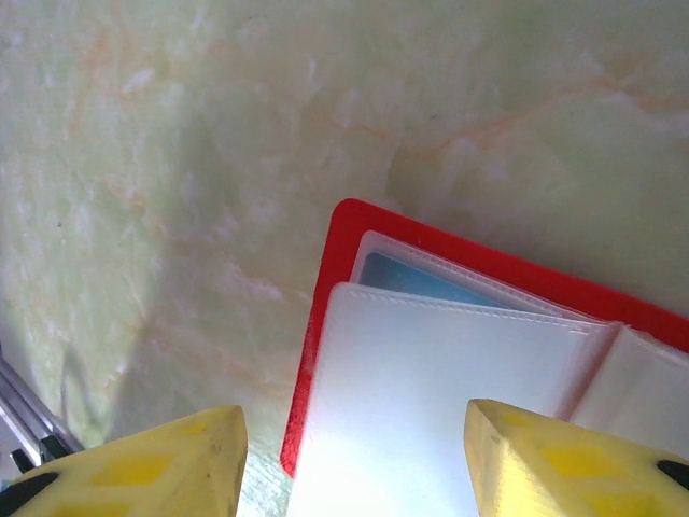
### Find the distance between point x=218, y=58 and the pocket at x=431, y=399. I need it in centimetres. Round it. Digits only.
15

### Range to the pocket at x=431, y=399 (centimetres)? Round it. Digits only.
12

### Give me the depth of point x=669, y=255. I need it in centimetres. Round it. Digits only.
9

### Is point x=218, y=58 at less than 21 centimeters from the camera? Yes or no?
Yes.

### In this photo, does point x=291, y=209 lie less than 7 centimeters from the point the shot was taken from? Yes or no?
No.

### From where this photo was taken, how far away is point x=266, y=145 (centimetres)? Round it. Digits only.
15

### What's farther from the viewpoint: point x=67, y=95 or point x=335, y=234?
point x=67, y=95

